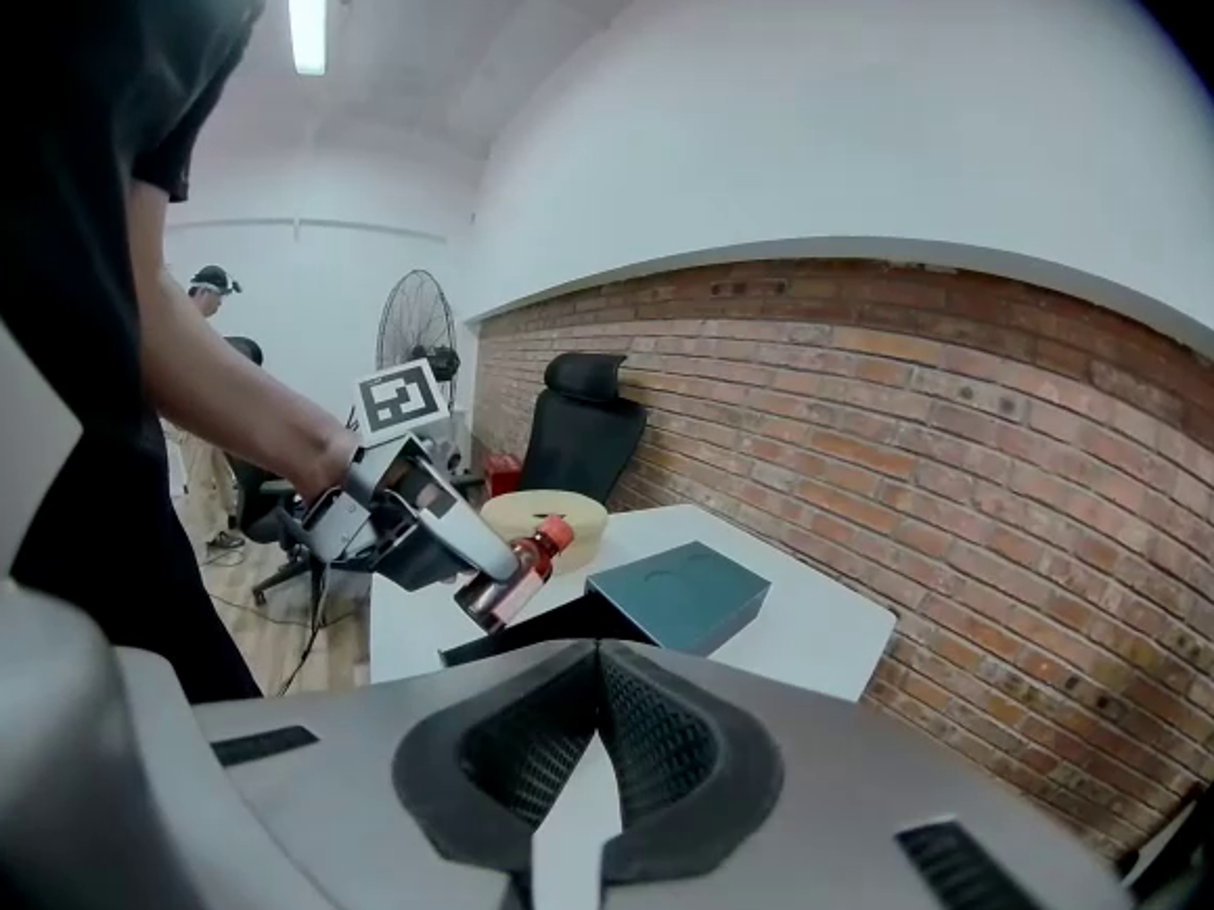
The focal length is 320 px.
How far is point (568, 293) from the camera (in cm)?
141.3
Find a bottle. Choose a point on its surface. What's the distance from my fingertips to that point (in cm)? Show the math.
Where the fingertips would meet: pixel (576, 639), depth ≈ 10.7 cm
Bottle: pixel (490, 599), depth ≈ 21.4 cm
Ahead = object depth - fingertip depth = 21.4 - 10.7 = 10.7 cm
Right of the fingertips ≈ -6.8 cm
Down from the fingertips ≈ 2.5 cm
Total distance = sqrt(ahead^2 + right^2 + down^2) = sqrt(10.7^2 + (-6.8)^2 + 2.5^2) = 12.9 cm
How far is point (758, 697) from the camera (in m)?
0.06
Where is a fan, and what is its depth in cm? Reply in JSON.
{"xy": [400, 344], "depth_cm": 218.9}
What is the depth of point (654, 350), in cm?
102.3
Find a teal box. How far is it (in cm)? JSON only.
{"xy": [685, 597], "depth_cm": 39.3}
